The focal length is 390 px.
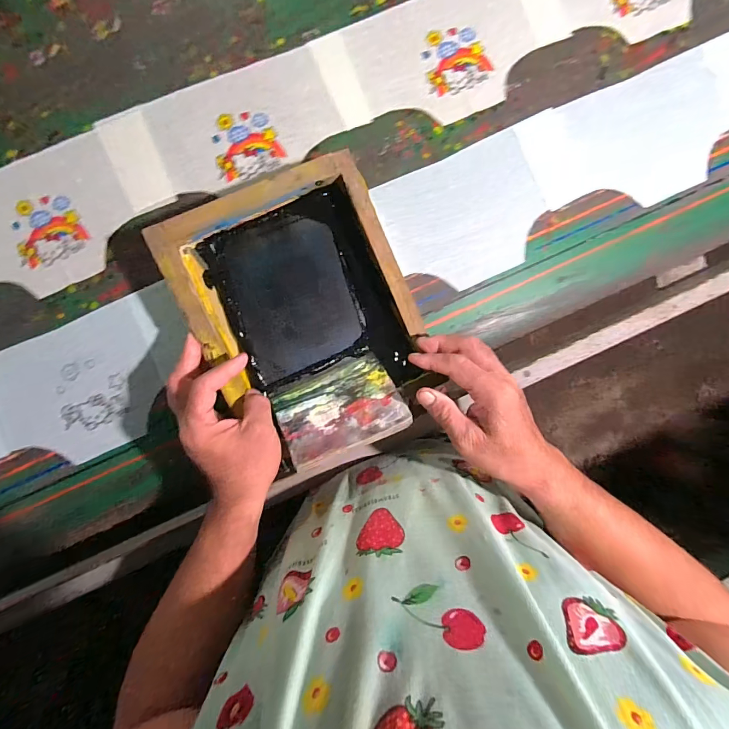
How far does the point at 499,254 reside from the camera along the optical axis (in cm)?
47.2

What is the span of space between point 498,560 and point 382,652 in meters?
0.114

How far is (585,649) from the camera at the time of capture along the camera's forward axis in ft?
0.822

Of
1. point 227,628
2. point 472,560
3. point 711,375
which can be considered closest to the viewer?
point 472,560

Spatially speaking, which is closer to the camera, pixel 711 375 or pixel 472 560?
pixel 472 560

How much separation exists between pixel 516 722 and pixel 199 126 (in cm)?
59.3

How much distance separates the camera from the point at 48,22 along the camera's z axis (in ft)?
1.403

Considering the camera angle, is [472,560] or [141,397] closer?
[472,560]

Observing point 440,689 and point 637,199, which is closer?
point 440,689

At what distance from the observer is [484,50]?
46.2 centimetres

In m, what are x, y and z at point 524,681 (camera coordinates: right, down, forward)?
(0.094, 0.186, 0.234)

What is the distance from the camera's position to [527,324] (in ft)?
1.586

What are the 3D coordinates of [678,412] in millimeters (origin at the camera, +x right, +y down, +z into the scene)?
(1193, 179, 1496)

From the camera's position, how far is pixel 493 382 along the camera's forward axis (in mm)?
350

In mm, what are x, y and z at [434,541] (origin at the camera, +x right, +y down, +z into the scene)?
(60, 153, 341)

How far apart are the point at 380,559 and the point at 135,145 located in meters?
0.517

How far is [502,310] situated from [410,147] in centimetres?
22.6

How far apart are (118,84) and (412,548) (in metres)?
0.589

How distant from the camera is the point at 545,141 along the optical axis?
467mm

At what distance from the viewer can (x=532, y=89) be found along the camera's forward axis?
0.466 meters

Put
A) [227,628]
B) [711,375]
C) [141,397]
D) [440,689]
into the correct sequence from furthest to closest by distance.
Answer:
[711,375] → [141,397] → [227,628] → [440,689]

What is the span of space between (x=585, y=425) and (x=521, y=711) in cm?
154.3

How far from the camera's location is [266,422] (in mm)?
379
